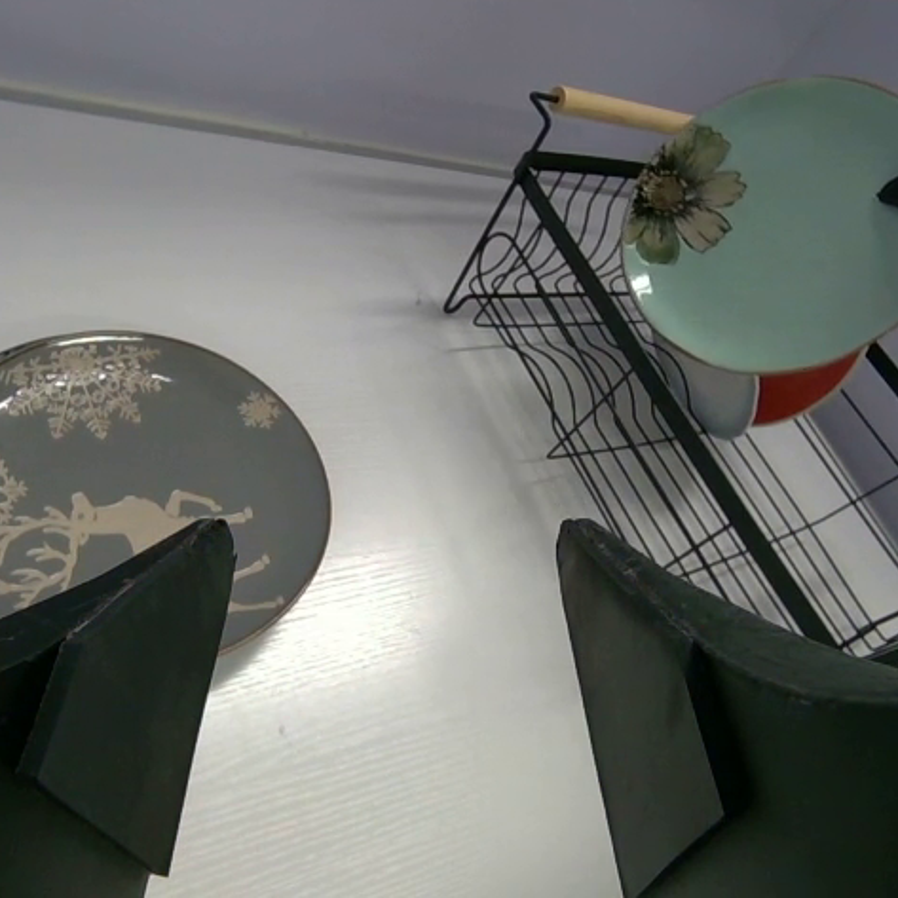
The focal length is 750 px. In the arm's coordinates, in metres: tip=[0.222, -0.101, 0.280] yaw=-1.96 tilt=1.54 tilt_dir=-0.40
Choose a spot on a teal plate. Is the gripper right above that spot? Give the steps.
Teal plate: at (796, 215)
Going straight down, the gripper lands at: (168, 807)
Error right in the image ~ 0.287 m
Error up in the image ~ 0.324 m
Image right, in the arm's axes = (cos(yaw), sin(yaw)) = (cos(-1.96), sin(-1.96)) = (-0.379, -0.925)
Image up, in the arm's axes = (-sin(yaw), cos(yaw)) = (0.925, -0.379)
Move = error right * image right + error up * image up = 0.287 * (-0.379, -0.925) + 0.324 * (0.925, -0.379) = (0.191, -0.388) m
Goal = tip + move = (0.222, -0.101) + (0.191, -0.388) = (0.413, -0.489) m
Distance to move = sqrt(0.191**2 + (-0.388)**2) = 0.432 m
Lined up (within 0.02 m)? 0.432 >= 0.02, so no
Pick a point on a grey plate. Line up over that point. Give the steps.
Grey plate: at (112, 471)
Going straight down, the gripper lands at: (168, 807)
Error right in the image ~ -0.064 m
Error up in the image ~ 0.165 m
Image right, in the arm's axes = (cos(yaw), sin(yaw)) = (cos(-1.96), sin(-1.96)) = (-0.379, -0.925)
Image up, in the arm's axes = (-sin(yaw), cos(yaw)) = (0.925, -0.379)
Move = error right * image right + error up * image up = -0.064 * (-0.379, -0.925) + 0.165 * (0.925, -0.379) = (0.177, -0.003) m
Goal = tip + move = (0.222, -0.101) + (0.177, -0.003) = (0.399, -0.104) m
Distance to move = sqrt(0.177**2 + (-0.003)**2) = 0.177 m
Lined up before the move (within 0.02 m)? 0.177 >= 0.02, so no
